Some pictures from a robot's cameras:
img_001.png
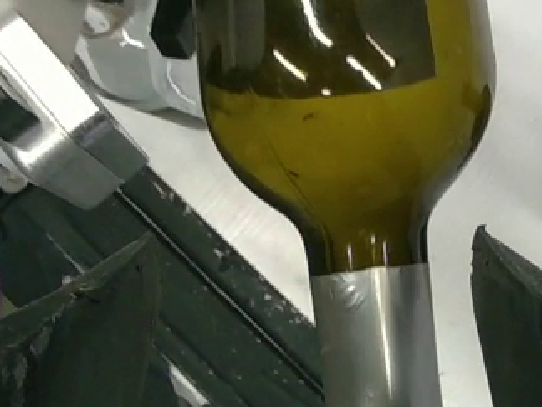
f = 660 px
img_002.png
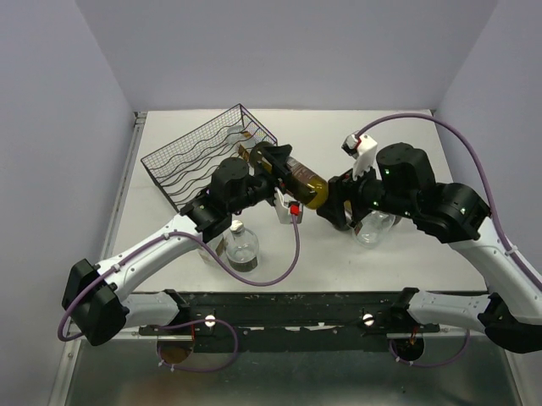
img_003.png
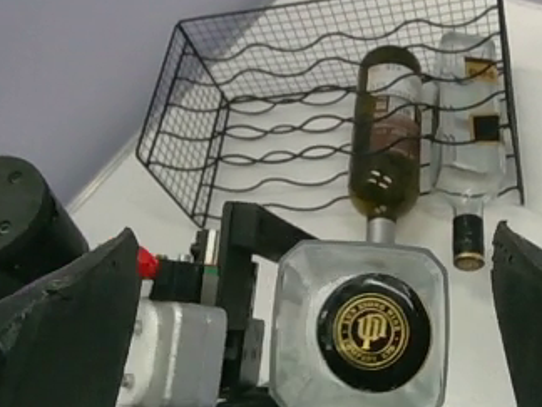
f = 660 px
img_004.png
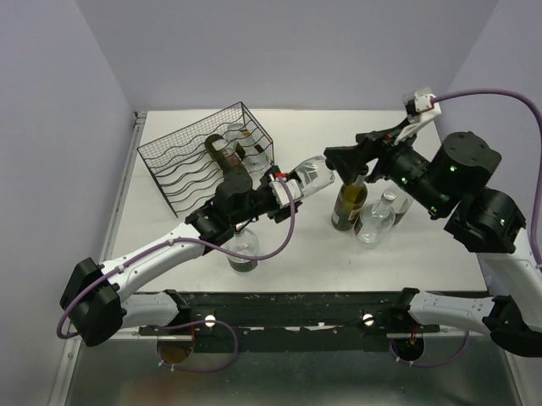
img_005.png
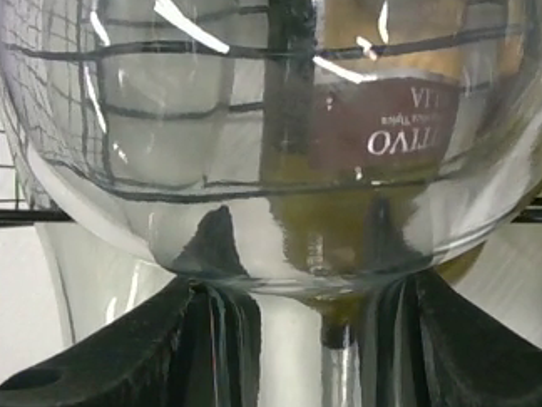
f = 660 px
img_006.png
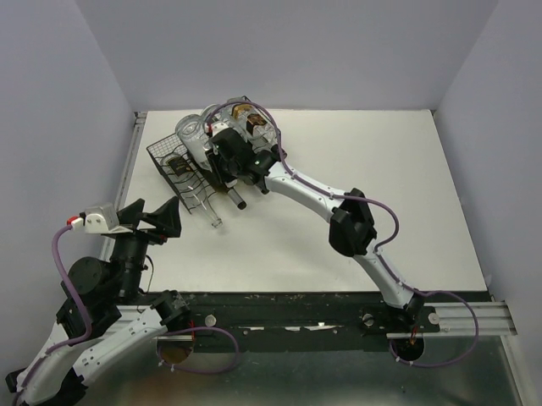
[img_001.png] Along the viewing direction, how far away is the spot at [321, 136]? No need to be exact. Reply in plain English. Maybe 14cm.
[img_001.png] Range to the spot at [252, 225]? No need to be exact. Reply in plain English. The camera is 50cm from the spot at [252, 225].
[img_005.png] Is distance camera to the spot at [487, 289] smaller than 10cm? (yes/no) No
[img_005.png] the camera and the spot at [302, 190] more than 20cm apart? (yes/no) No
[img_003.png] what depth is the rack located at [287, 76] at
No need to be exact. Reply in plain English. Approximately 87cm.
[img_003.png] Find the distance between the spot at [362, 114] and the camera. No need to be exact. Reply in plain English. 69cm or so.
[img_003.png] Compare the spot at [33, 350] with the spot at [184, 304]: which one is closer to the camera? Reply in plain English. The spot at [33, 350] sits closer.
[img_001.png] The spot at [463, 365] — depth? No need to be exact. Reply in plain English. About 45cm.
